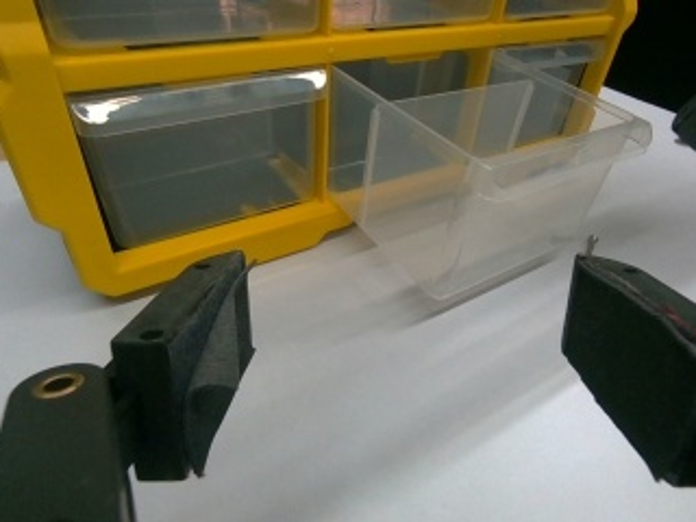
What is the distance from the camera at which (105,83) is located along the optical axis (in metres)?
0.190

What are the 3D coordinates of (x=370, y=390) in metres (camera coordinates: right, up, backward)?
(0.011, -0.059, -0.216)

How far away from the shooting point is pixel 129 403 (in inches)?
2.65

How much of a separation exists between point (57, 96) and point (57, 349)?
114 millimetres

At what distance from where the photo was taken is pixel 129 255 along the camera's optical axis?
242 millimetres

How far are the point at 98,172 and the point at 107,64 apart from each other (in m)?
0.050

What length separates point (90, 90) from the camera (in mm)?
189

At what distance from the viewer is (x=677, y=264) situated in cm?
31.0

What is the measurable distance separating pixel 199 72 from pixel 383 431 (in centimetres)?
17.4

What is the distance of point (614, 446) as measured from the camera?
20.0 centimetres

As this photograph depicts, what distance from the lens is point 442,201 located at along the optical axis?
208 millimetres

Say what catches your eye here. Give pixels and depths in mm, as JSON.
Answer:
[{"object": "organizer", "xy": [40, 140], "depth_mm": 183}, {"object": "drawer", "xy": [488, 185], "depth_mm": 180}]

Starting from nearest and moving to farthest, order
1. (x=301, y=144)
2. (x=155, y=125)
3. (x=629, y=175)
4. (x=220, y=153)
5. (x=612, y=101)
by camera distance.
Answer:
(x=155, y=125)
(x=220, y=153)
(x=301, y=144)
(x=629, y=175)
(x=612, y=101)

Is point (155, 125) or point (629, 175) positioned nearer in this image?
point (155, 125)

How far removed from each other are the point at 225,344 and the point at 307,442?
0.397 feet

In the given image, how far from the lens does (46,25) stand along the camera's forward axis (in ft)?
0.579

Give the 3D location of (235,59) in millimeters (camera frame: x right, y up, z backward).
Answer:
(-50, 90, -213)

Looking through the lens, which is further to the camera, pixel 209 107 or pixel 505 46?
pixel 505 46
